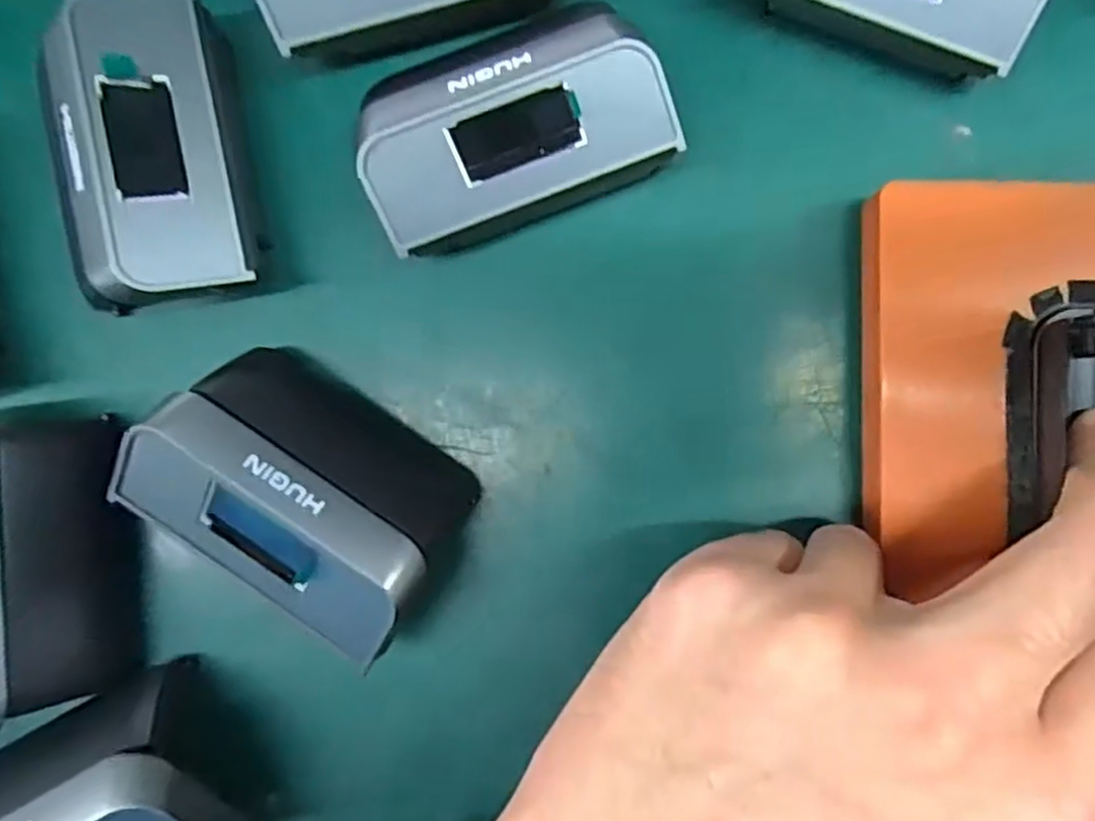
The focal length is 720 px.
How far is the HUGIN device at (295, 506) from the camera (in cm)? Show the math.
Opposite edges: (148, 416), (418, 593)
True size ≈ 7.9 cm
Apparent size = sqrt((418 - 148)^2 + (593 - 416)^2) = 323 px
Distance from the camera = focal length * true size / apparent size = 720 * 7.9 / 323 = 17.6 cm
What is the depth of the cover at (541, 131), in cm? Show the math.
Opposite edges: (363, 189), (663, 71)
True size ≈ 7.9 cm
Apparent size = sqrt((663 - 363)^2 + (189 - 71)^2) = 322 px
Distance from the camera = focal length * true size / apparent size = 720 * 7.9 / 322 = 17.7 cm
